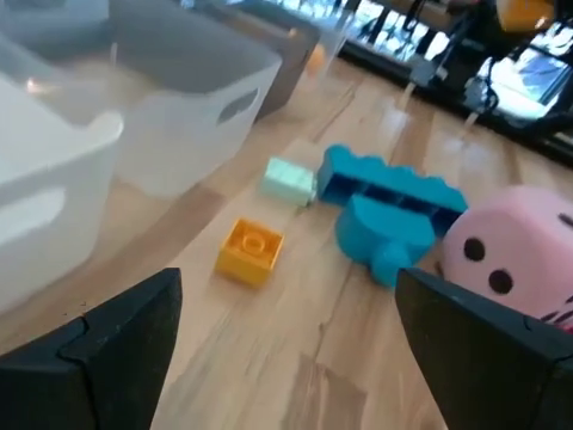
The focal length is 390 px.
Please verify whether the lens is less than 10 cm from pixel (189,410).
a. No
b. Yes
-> a
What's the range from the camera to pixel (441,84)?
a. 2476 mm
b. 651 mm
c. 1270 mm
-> b
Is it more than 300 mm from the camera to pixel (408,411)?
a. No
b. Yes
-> a
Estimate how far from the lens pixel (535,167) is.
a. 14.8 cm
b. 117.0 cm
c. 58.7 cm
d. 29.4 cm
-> c
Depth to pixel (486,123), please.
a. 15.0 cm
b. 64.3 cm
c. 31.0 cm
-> b
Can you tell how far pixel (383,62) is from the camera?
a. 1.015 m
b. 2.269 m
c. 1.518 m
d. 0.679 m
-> d
